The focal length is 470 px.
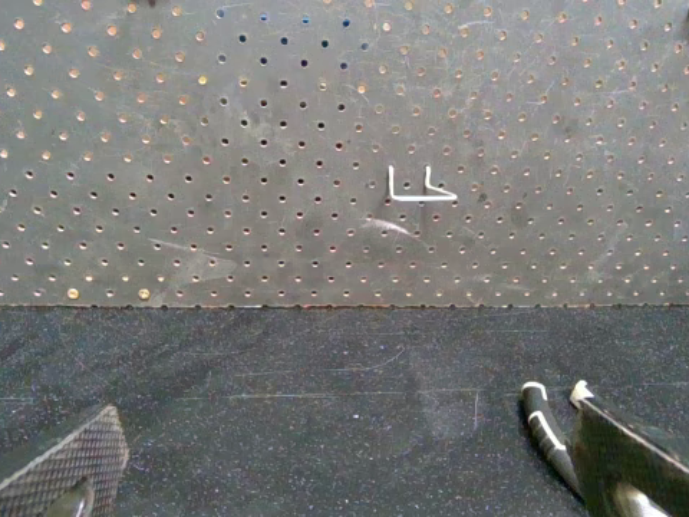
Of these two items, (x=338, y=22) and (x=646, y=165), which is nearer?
(x=338, y=22)

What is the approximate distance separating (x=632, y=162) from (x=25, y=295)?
0.473 m

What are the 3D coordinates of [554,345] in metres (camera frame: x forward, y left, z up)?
(0.372, -0.168, -0.069)

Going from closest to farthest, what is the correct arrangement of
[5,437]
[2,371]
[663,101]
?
[5,437]
[2,371]
[663,101]

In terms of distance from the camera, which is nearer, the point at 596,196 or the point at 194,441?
the point at 194,441

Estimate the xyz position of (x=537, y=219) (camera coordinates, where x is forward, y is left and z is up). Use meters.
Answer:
(0.370, -0.153, 0.031)

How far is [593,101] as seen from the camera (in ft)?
1.089

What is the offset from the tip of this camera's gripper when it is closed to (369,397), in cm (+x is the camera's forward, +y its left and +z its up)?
(21.0, -1.8, -5.5)

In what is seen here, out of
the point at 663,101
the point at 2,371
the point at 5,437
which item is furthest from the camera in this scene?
the point at 663,101

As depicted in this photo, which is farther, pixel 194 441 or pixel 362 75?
pixel 362 75

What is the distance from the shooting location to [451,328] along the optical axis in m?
0.378

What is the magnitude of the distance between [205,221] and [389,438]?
0.645ft

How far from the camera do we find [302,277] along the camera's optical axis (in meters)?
0.371

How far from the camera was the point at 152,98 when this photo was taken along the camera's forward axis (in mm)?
298

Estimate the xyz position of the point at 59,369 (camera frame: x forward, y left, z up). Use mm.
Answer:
(303, 189, -74)

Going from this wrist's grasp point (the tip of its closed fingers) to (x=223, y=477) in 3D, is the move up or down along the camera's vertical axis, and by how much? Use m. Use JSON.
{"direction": "down", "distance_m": 0.081}

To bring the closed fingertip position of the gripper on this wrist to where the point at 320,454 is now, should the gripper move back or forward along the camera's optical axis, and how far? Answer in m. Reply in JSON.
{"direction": "forward", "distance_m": 0.168}

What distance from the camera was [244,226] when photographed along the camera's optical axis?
345 millimetres

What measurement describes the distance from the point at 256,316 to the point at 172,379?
0.280 feet

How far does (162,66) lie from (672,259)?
427mm

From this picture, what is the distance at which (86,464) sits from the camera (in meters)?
0.086

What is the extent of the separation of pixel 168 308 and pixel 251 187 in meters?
0.122

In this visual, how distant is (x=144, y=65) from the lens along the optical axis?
289mm

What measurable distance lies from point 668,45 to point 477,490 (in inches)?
12.54

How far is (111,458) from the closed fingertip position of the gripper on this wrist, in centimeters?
4.7

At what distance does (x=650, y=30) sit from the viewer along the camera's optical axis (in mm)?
315

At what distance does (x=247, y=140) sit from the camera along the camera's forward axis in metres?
0.318
